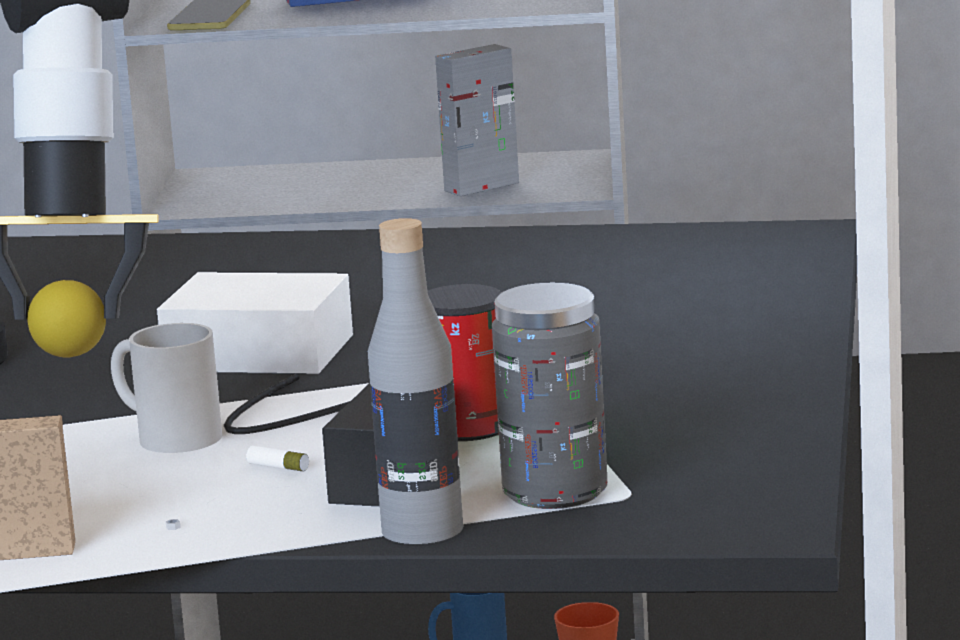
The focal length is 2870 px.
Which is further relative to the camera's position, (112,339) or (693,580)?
(112,339)

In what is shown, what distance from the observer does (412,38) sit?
4.996 meters

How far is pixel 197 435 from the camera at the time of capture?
7.502 feet

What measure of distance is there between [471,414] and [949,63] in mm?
2866

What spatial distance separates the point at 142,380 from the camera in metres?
2.277

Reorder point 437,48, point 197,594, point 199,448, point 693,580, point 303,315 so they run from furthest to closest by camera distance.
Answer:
1. point 437,48
2. point 197,594
3. point 303,315
4. point 199,448
5. point 693,580

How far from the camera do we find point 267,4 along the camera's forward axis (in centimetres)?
362.8

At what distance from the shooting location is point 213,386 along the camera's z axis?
2.293 meters

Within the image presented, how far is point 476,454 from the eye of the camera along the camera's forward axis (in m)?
2.240

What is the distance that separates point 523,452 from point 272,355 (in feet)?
1.375

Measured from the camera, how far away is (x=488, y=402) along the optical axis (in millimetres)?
2261

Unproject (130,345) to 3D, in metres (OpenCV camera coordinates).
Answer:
(-0.278, 0.020, 2.283)

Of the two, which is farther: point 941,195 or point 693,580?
point 941,195

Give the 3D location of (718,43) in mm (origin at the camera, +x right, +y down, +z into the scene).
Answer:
(413, -479, 4969)

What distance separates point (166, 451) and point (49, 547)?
219mm

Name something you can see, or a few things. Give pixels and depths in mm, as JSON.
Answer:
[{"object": "battery", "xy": [278, 458], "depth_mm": 2229}]

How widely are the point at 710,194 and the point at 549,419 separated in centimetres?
299.6

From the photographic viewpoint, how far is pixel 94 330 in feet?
6.837
